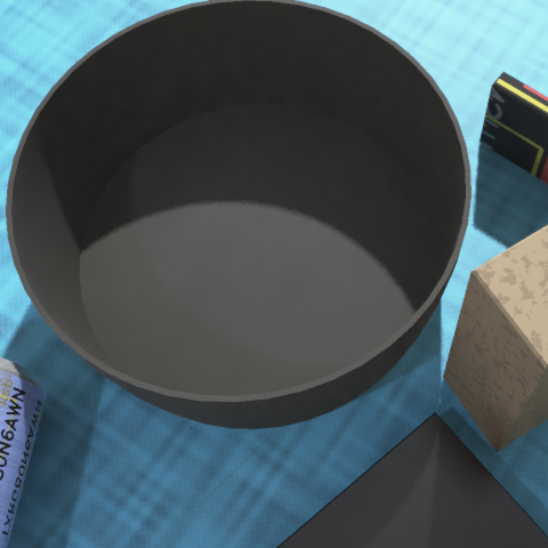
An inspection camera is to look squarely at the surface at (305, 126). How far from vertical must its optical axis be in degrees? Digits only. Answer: 0
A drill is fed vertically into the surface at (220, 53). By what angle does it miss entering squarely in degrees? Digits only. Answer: 83
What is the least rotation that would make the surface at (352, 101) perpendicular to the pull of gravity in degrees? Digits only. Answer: 81
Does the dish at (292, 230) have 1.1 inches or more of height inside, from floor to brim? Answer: yes
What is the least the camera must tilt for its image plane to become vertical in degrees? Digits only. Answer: 65
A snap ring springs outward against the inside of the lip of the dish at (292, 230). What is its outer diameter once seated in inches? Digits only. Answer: 5.6
